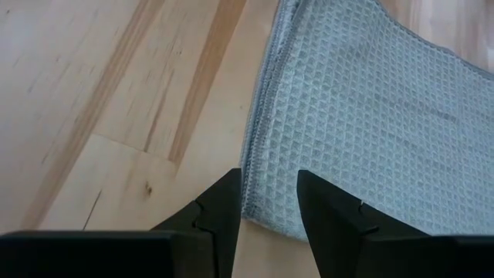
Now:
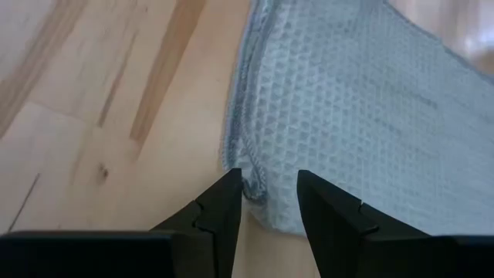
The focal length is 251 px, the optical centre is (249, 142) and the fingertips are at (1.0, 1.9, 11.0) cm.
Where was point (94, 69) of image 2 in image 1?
[140, 104]
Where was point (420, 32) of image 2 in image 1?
[434, 49]
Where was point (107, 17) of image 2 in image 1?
[150, 61]
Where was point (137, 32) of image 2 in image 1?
[173, 72]
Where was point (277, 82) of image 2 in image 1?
[292, 105]
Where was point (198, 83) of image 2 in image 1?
[223, 110]
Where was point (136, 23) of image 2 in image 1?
[172, 64]
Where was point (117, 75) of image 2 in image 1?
[158, 108]
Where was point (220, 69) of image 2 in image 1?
[241, 97]
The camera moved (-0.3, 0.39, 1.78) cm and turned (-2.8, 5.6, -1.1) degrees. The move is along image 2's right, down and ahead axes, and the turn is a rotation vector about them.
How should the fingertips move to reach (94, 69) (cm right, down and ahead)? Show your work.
In image 1: (140, 104)
Lens distortion: small
Without the rotation = (140, 104) rotated by (2.8, -5.6, 1.1) degrees = (109, 87)
Shift in y = 87 − 69 = 18 px
Pixels from centre = 87 − 142 = -55 px
Depth = (focal length × move down − pixels from centre × move ahead) / shift = (251 × 0.39 − (-55) × 1.78) / 18 = (97.89 − (-97.9)) / 18 = 195.79 / 18 = 10.9 cm
Right of the camera = (x − centre x) × depth / focal length = (94 − 249) × 10.9 / 251 = -6.7 cm
Down from the camera = (y − centre y) × depth / focal length = (69 − 142) × 10.9 / 251 = -3.2 cm
Offset = (right, down, depth) − fingertips = (-6.7, -3.2, 10.9) − (1.0, 1.9, 11.0) = (-7.7, -5.1, -0.1) cm
Would the fingertips close on that exact spot? no
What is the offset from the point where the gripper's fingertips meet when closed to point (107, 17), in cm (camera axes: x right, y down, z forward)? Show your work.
In image 1: (150, 61)
Lens distortion: small
Without the rotation = (150, 61) rotated by (2.8, -5.6, 1.1) degrees = (120, 41)
Shift in y = 41 − 17 = 24 px
Pixels from centre = 41 − 142 = -101 px
Depth = (focal length × move down − pixels from centre × move ahead) / shift = (251 × 0.39 − (-101) × 1.78) / 24 = (97.89 − (-179.78)) / 24 = 277.67 / 24 = 11.6 cm
Right of the camera = (x − centre x) × depth / focal length = (107 − 249) × 11.6 / 251 = -6.6 cm
Down from the camera = (y − centre y) × depth / focal length = (17 − 142) × 11.6 / 251 = -5.8 cm
Offset = (right, down, depth) − fingertips = (-6.6, -5.8, 11.6) − (1.0, 1.9, 11.0) = (-7.6, -7.7, 0.6) cm
Would the fingertips close on that exact spot? no
